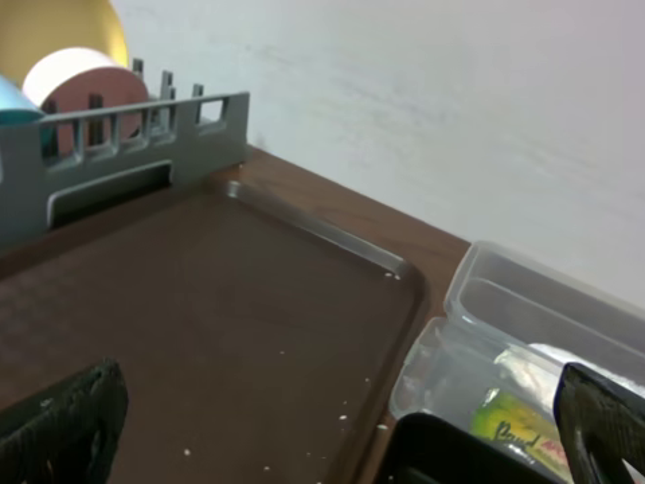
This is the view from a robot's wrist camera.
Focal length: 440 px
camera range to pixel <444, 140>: 57 centimetres
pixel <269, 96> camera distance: 65 centimetres
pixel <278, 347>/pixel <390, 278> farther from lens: pixel <390, 278>
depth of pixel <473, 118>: 55 centimetres
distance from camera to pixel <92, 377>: 9 centimetres
